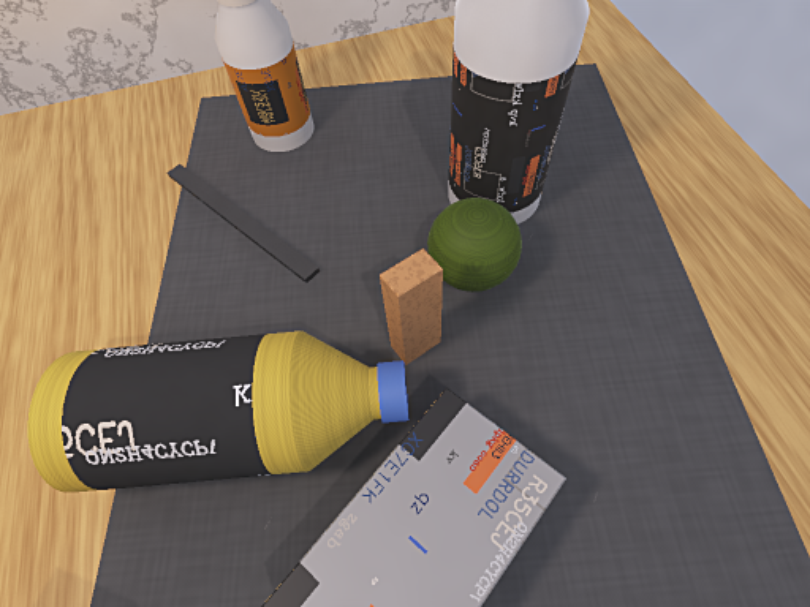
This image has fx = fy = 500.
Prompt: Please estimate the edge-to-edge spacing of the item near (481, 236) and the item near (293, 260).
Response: roughly 75 millimeters

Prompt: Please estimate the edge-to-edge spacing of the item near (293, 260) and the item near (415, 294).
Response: roughly 74 millimeters

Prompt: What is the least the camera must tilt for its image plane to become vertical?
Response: roughly 59°

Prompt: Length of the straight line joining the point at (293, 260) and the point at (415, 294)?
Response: roughly 128 millimeters

